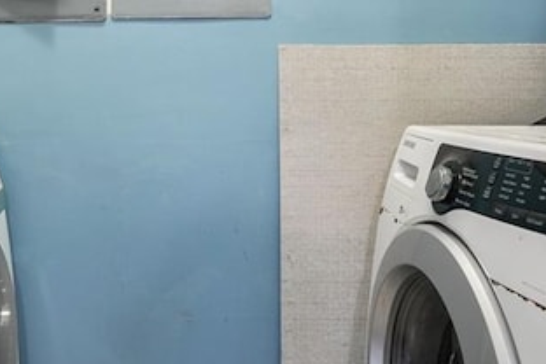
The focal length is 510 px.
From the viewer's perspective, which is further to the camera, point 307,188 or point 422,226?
point 307,188

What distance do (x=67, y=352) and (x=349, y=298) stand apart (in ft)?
2.48

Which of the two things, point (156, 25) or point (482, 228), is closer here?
point (482, 228)

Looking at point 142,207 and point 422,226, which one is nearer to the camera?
point 422,226

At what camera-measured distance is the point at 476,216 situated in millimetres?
878

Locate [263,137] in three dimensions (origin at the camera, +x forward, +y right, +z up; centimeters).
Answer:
(137, -3, 12)

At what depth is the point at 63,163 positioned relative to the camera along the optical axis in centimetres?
129

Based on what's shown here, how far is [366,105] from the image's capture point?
54.8 inches

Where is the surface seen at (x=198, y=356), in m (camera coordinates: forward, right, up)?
(1.41, -0.21, -0.45)

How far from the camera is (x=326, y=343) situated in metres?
1.44

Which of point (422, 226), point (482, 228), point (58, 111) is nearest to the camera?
point (482, 228)

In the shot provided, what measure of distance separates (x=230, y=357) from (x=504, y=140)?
889 millimetres

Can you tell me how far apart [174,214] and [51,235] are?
1.10 ft

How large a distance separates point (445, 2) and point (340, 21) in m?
0.28

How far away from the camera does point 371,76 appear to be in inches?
54.6

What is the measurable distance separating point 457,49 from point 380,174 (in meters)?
0.38

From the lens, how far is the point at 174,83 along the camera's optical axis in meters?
1.31

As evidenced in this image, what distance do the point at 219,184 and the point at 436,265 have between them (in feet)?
1.97

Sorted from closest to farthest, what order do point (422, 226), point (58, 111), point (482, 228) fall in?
point (482, 228) → point (422, 226) → point (58, 111)

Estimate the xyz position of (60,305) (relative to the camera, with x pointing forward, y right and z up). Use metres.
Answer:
(1.34, -0.57, -0.33)

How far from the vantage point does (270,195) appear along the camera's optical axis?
139 centimetres

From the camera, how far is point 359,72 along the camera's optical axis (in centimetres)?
138

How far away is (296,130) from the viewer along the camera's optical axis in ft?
4.49
